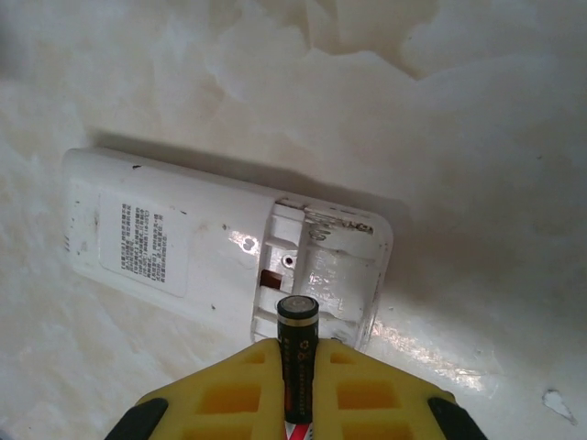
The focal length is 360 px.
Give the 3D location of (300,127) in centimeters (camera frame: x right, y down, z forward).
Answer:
(0.2, -3.1, 11.8)

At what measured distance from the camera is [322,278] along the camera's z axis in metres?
0.119

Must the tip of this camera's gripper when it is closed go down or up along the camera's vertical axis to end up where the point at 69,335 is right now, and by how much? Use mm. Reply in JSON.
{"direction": "down", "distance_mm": 21}

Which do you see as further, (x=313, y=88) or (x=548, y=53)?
(x=313, y=88)

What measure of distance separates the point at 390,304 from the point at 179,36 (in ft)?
0.388

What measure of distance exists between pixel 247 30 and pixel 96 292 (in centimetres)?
13.3

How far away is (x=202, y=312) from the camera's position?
12.6cm

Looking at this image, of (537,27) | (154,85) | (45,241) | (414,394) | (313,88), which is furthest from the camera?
(45,241)

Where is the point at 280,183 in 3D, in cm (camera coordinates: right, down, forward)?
(-0.5, -1.4, 12.4)

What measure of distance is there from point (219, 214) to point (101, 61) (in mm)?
84

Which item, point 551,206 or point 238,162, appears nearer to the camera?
point 551,206

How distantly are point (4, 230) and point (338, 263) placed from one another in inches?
6.97

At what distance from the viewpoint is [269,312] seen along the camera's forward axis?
0.121 m

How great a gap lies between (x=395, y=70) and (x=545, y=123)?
42mm

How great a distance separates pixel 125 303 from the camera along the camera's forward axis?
16.3 cm

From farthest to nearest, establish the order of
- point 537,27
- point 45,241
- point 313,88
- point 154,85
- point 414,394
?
point 45,241 > point 154,85 > point 313,88 > point 537,27 > point 414,394

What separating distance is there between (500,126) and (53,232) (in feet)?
0.617

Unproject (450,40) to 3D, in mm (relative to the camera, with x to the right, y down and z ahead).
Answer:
(43, -50, 98)

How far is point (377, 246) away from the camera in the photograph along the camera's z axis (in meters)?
0.112

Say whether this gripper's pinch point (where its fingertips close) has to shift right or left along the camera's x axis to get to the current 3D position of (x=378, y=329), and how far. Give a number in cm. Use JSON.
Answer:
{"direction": "right", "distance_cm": 2.8}

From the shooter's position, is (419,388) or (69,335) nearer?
(419,388)

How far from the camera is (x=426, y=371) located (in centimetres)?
11.9

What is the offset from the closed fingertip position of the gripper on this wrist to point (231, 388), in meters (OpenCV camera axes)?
(-0.013, -0.003, -0.022)

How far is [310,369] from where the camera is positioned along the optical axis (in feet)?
0.274

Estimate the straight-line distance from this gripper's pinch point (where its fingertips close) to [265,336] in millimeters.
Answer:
31

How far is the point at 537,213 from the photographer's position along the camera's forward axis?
99mm

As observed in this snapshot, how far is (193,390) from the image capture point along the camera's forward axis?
67 millimetres
